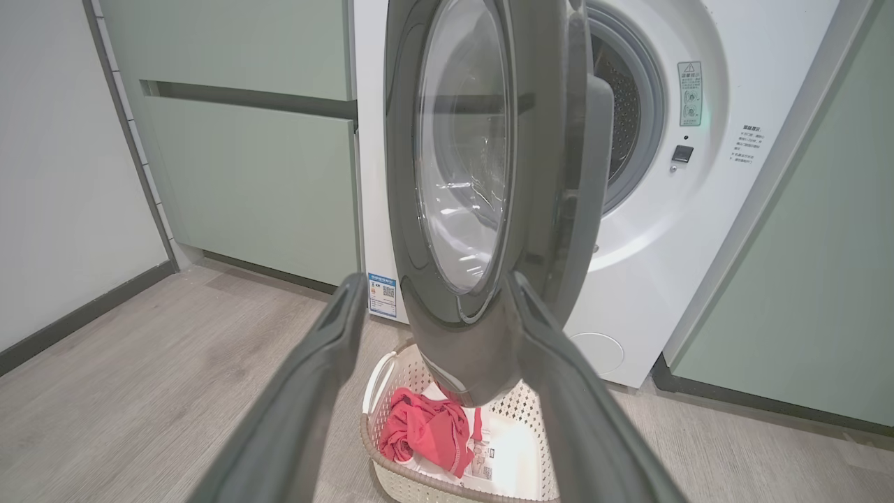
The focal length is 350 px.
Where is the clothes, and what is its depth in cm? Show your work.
Pixel: (426, 434)
Opposite edges: (387, 420), (467, 444)
Apparent size = √((467 - 387)² + (444 - 420)²) = 84 px
Real size ≈ 11.9 cm
Depth = focal length × real size / apparent size = 350 × 11.9 / 84 = 49.6 cm
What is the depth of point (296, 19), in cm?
52.7
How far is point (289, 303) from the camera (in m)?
0.885
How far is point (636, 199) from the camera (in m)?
0.521
